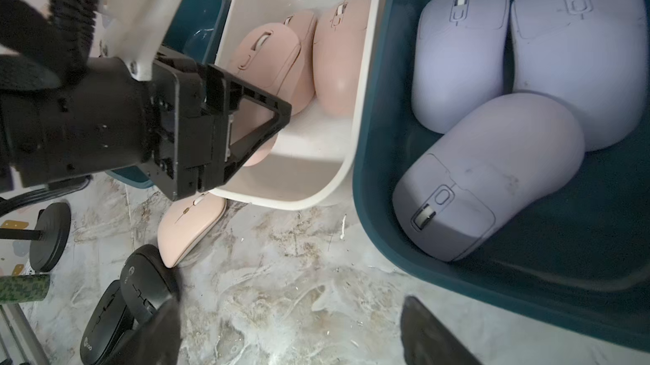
Question: In this wrist-cam shot, is the black mouse @ <148, 281> on the left or the right side of the fingers?
Answer: left

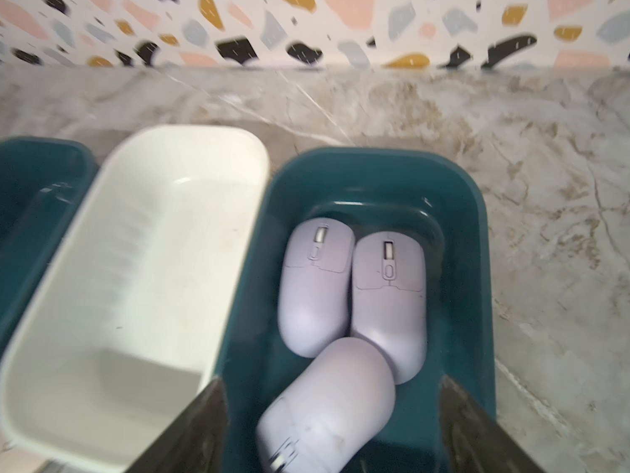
Question: In this wrist-cam shot, is the white rectangular plastic tub @ <109, 360> on the left or the right side of the fingers?
Answer: left

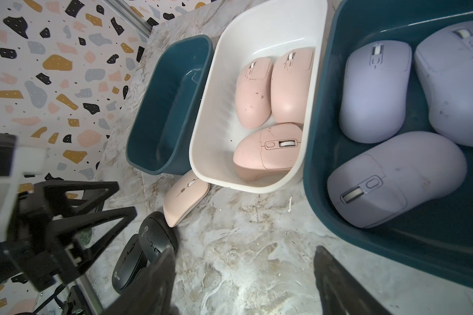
Question: In this wrist-cam shot, is the teal bin @ <444, 238> on the left or the right side of the fingers?
Answer: right

